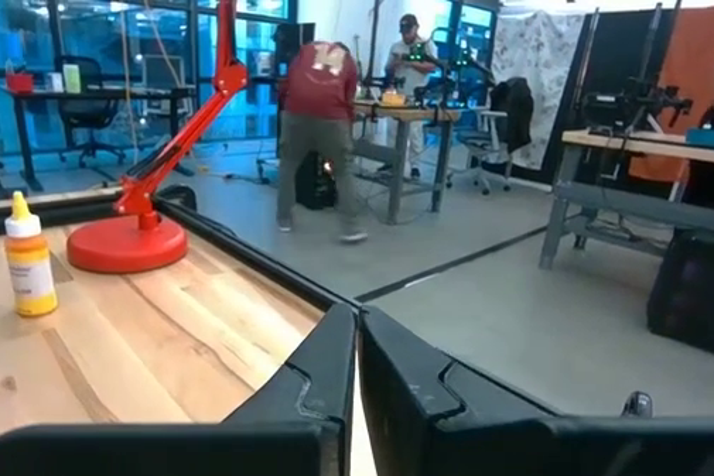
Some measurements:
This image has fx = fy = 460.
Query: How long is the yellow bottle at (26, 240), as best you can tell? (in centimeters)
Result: approx. 12.0 centimeters
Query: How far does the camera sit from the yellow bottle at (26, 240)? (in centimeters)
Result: approx. 42.5 centimeters
